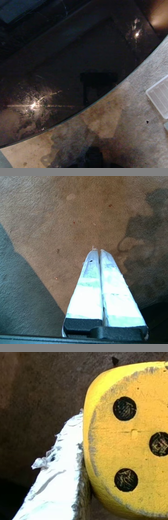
Input: distance from camera to point 18,394? Answer in a sentence.
Output: It's about 50.8 centimeters away.
Input: Please tell me the depth of point 19,448 as seen from the camera. Answer in a sentence.
Output: The depth is 53.9 centimeters.
Input: distance from camera to point 96,354? Answer in a sentence.
Output: The depth is 46.2 centimeters.
Input: Range to point 17,413? Tell me briefly.
Output: Somewhere near 51.9 centimeters.
Input: What's the camera's distance to point 7,412? Tell me briefly.
Output: Depth: 52.2 centimeters.
Input: Find the difference in distance from the camera, point 24,417 versus point 145,359. Tell me briefly.
Output: Around 7.3 centimeters, I think.
Input: How much distance lies between point 19,448 and point 145,359, point to point? Tell me briefly.
Output: Straight line: 26.7 centimeters.
